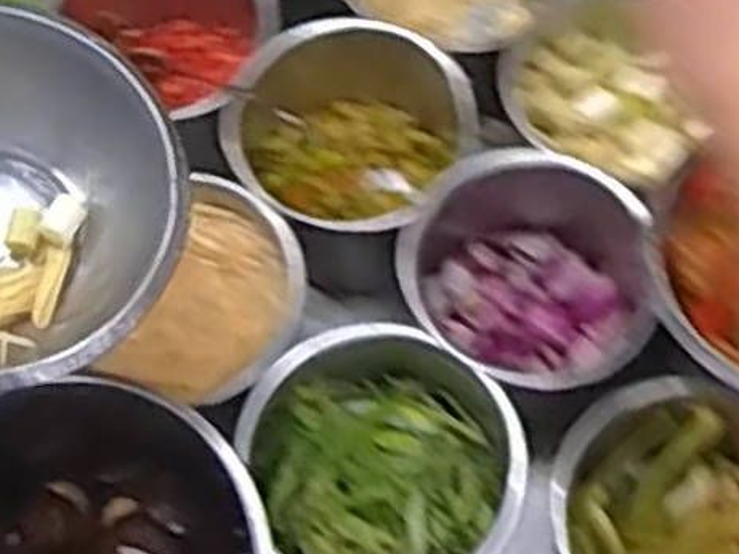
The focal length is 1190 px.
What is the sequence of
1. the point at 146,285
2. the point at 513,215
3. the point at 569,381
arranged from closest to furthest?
the point at 146,285
the point at 569,381
the point at 513,215

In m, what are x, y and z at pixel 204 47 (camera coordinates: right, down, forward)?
(-0.099, -0.137, 0.705)

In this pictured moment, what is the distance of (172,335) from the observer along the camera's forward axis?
574 millimetres

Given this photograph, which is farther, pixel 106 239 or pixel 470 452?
pixel 470 452

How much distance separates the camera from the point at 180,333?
0.573 metres

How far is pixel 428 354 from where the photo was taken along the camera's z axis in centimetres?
55.3

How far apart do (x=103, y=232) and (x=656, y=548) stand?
0.941 feet

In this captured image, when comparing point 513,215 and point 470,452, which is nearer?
point 470,452

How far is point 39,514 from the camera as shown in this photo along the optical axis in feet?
1.785

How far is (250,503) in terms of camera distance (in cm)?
47.9

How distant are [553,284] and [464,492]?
5.47 inches

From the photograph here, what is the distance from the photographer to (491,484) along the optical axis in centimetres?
52.7

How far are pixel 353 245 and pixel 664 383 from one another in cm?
19.2

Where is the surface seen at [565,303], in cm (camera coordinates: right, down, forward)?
(10.0, 1.4, 61.5)

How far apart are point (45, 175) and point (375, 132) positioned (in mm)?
232

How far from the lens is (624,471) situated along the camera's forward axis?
568 millimetres

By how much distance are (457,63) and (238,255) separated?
0.488 ft

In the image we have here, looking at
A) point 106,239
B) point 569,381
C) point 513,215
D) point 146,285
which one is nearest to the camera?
point 146,285

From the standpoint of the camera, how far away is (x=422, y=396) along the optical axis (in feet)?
1.869

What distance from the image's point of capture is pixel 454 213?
62.3cm

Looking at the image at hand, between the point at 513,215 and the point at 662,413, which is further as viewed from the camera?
the point at 513,215

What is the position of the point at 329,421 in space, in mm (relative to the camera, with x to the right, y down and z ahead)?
(-18, 66, 538)

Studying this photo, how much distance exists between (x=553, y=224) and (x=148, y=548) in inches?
10.42
